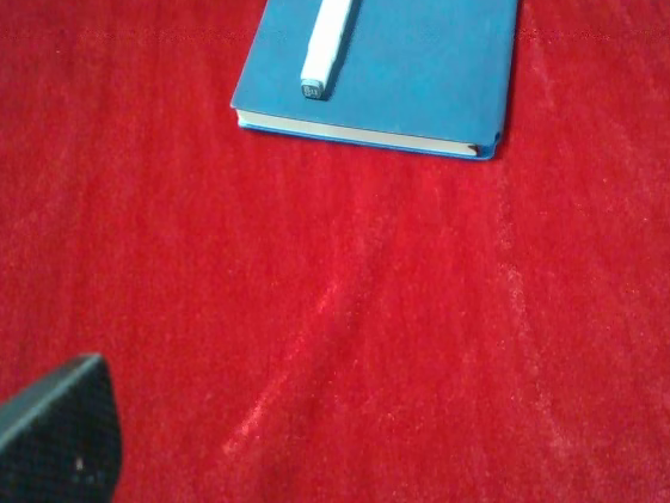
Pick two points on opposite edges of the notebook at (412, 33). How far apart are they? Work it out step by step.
Physical size ≈ 15.6 cm
Edges: (262, 17), (511, 45)
Size in pixels = √((511 − 262)² + (45 − 17)²) = 251 px
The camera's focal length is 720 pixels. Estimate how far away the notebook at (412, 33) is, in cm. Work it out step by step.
Distance = focal length × physical size ÷ size in pixels = 720 × 15.6 ÷ 251 = 44.7 cm
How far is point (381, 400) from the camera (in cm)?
35.0
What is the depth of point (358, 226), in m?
0.400
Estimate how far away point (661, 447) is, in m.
0.337
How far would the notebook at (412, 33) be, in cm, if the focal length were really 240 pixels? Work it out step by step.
Distance = focal length × physical size ÷ size in pixels = 240 × 15.6 ÷ 251 = 14.9 cm
